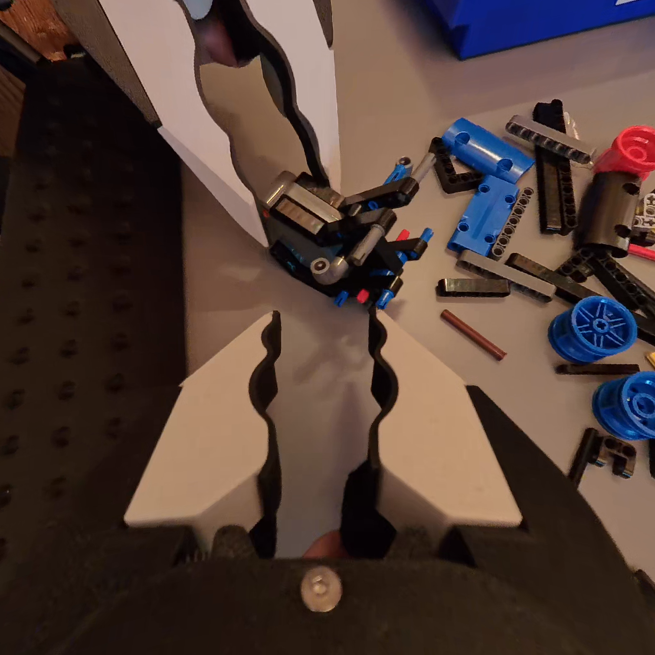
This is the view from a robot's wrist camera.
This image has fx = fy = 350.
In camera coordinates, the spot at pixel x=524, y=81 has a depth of 26.0 centimetres.
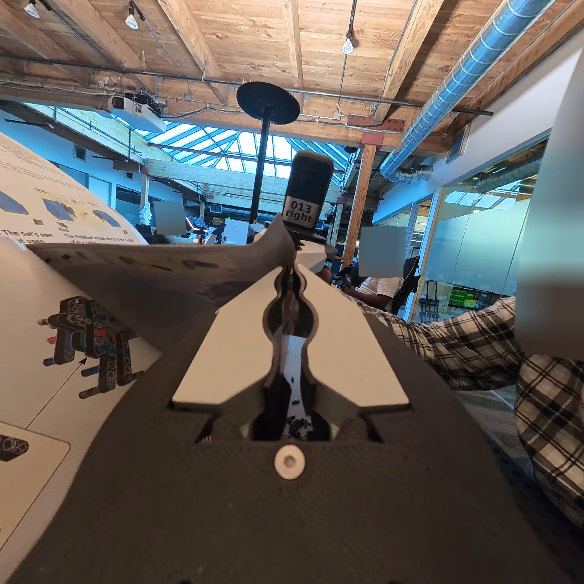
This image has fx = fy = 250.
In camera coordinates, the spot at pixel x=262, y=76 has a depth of 360.3 centimetres.
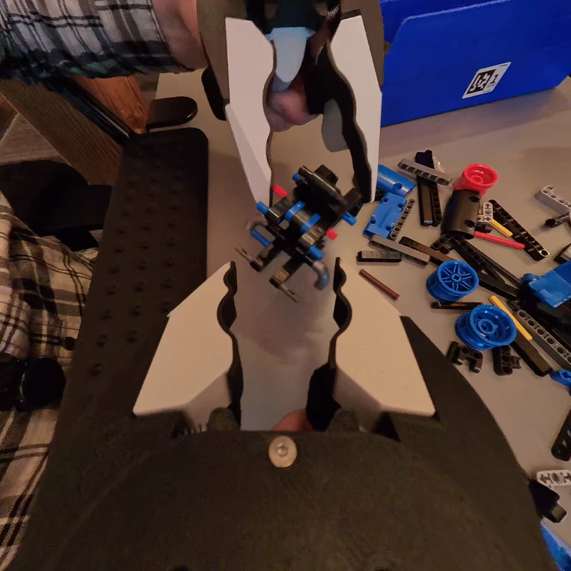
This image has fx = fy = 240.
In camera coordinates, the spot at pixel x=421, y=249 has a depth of 21.7 centimetres.
